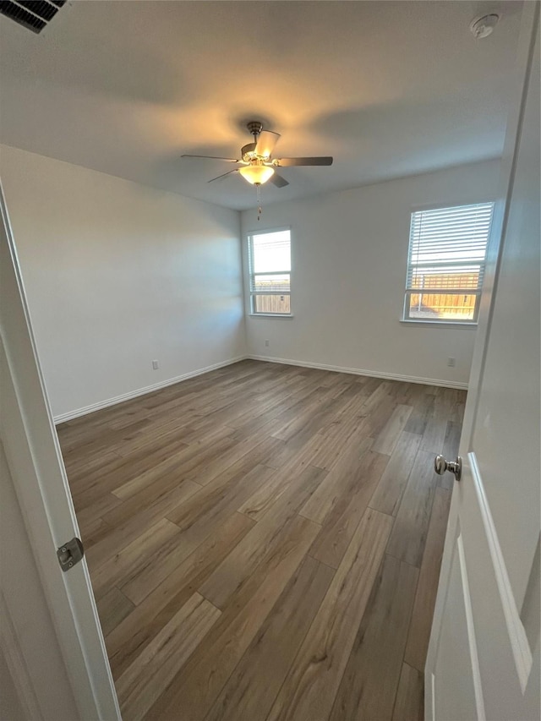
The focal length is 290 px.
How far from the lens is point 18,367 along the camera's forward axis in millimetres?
485

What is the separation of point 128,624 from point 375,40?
309 cm

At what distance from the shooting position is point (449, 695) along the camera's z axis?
732 millimetres

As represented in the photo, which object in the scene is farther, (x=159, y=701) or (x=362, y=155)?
(x=362, y=155)

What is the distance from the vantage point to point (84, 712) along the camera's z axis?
0.69 m

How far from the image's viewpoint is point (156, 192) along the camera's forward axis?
3789 mm

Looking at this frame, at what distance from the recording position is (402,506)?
190 cm

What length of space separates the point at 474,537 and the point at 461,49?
239 cm

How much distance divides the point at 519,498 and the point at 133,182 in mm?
4375

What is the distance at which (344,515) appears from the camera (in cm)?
183

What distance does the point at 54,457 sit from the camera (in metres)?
0.55

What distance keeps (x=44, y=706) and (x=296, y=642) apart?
93cm

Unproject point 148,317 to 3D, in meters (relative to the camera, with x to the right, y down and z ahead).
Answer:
(-1.65, -0.58, 3.95)

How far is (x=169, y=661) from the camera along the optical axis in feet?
3.76

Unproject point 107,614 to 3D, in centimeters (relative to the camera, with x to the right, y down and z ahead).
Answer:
(-73, 114, 131)

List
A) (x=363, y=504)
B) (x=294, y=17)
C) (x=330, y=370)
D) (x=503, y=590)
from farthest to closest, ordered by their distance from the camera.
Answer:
(x=330, y=370) > (x=363, y=504) > (x=294, y=17) > (x=503, y=590)

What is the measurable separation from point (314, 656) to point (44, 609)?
1.08 meters

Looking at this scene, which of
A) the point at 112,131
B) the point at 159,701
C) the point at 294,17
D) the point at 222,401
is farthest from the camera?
the point at 222,401

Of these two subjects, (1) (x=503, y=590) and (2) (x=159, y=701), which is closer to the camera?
(1) (x=503, y=590)

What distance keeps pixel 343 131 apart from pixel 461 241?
6.68ft

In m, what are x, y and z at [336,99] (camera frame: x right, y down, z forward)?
(0.46, -1.80, 2.02)

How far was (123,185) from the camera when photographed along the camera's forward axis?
3451 millimetres
